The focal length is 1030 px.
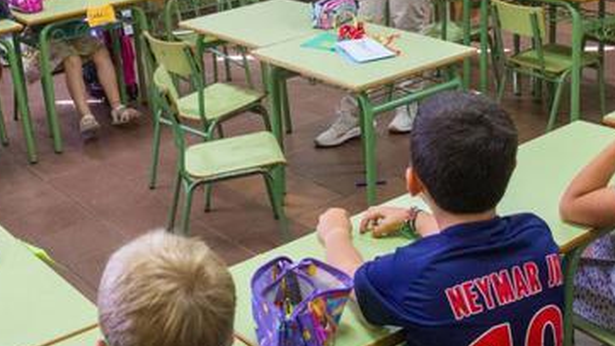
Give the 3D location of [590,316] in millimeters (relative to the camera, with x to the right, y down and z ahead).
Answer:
(711, 361, 2629)

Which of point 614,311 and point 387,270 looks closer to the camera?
point 387,270

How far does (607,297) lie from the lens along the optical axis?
2.59 metres

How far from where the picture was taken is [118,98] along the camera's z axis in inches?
221

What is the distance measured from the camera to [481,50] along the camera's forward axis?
521 centimetres

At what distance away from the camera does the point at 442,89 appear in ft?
13.1

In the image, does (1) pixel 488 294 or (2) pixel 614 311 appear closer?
(1) pixel 488 294

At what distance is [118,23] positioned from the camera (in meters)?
5.44

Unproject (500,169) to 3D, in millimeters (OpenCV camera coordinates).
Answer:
(358, -6, 1938)

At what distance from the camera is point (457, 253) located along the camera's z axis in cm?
189

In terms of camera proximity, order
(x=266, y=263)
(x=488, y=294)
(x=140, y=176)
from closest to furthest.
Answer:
1. (x=488, y=294)
2. (x=266, y=263)
3. (x=140, y=176)

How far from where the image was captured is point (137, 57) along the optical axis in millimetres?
5749

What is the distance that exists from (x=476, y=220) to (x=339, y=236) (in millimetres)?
390

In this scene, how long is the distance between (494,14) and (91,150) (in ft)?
7.19

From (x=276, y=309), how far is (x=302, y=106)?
3.73 metres

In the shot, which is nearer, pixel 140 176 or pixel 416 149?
pixel 416 149

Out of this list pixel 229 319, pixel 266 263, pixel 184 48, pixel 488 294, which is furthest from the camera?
pixel 184 48

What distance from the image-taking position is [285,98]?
4.94m

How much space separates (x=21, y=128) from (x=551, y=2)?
2881 mm

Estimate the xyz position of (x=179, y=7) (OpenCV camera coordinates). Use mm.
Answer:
(-756, -974, 6042)

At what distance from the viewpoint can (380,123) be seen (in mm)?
5220

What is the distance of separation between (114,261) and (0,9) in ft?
12.6
